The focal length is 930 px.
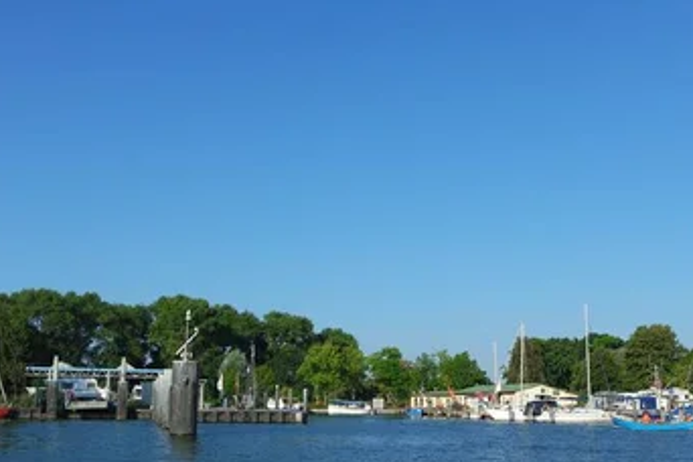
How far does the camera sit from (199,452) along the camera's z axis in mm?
47267

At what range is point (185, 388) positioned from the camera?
54.9 m

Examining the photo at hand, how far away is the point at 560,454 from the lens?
51873 mm

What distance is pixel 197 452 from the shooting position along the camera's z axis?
47084 mm

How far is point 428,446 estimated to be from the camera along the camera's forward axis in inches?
2362

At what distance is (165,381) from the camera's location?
253 ft

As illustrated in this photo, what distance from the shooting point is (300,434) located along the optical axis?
75514 mm
